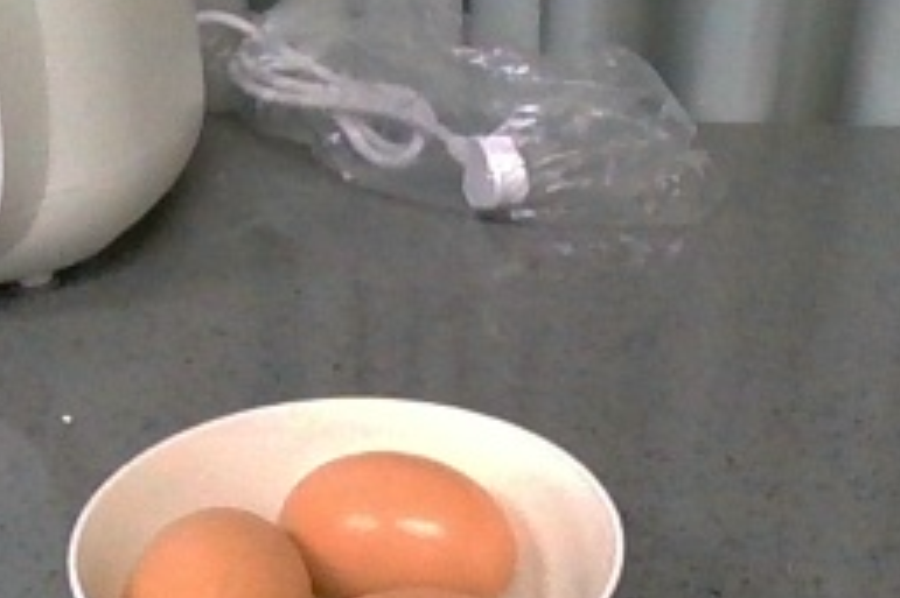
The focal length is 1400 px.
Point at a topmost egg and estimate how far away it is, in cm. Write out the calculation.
Pixel: (379, 519)
Endpoints: (285, 527), (509, 522)
Size in the image = sqrt((509 - 285)^2 + (527 - 522)^2) = 224 px
Actual size: about 5.2 cm
Depth = focal length * actual size / size in the image = 1400 * 5.2 / 224 = 32.5 cm
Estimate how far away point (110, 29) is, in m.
0.49
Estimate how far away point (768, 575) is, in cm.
37.0
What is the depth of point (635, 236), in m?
0.58
